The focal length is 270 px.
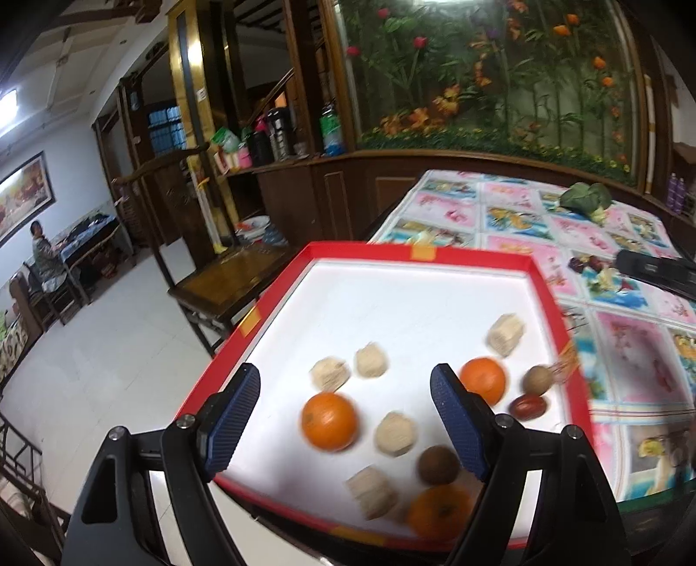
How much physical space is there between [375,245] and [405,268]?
0.042m

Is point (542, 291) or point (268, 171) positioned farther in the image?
point (268, 171)

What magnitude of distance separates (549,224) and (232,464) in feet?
1.865

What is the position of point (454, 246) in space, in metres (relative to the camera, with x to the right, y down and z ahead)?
(0.151, -0.067, 0.348)

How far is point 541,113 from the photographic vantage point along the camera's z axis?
86.0cm

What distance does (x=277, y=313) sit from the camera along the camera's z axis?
259 millimetres

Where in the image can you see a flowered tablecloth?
[631, 348]

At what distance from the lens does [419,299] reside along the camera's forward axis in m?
0.247

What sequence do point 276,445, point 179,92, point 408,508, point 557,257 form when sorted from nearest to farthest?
point 408,508, point 276,445, point 557,257, point 179,92

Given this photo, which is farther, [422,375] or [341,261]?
[341,261]

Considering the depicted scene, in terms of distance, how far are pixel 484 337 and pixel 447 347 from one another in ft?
0.116

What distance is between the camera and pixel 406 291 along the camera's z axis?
10.27 inches

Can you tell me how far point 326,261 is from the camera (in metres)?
0.320

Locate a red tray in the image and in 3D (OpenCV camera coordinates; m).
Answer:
[418,253], at (0.079, -0.045, 0.281)

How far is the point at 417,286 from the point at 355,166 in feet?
4.440

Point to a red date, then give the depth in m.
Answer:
(527, 406), 0.130 m

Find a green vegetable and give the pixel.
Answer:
[585,198]

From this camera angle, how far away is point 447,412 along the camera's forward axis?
0.091m

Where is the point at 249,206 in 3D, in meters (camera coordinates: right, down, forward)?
(-0.779, -0.720, 2.011)

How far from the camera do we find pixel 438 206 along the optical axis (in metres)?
0.465

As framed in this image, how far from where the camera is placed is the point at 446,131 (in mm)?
1156

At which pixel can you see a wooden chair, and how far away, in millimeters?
[226,283], 880 millimeters
